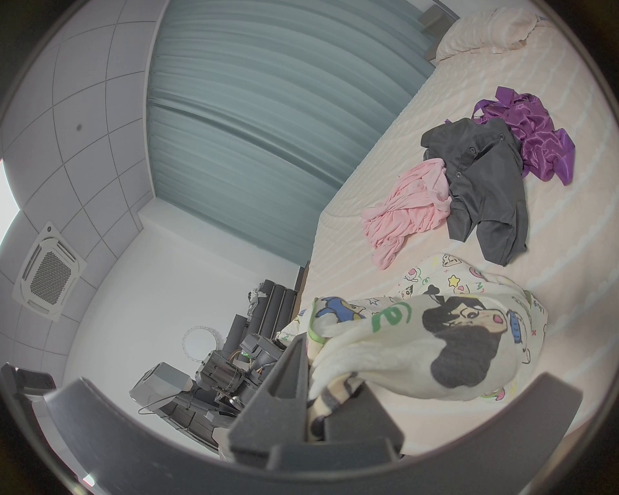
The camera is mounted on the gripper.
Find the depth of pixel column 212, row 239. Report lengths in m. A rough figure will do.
approximately 2.3m
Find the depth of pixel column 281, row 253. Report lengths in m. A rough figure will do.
approximately 2.7m
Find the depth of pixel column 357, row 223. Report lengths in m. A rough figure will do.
approximately 0.8m
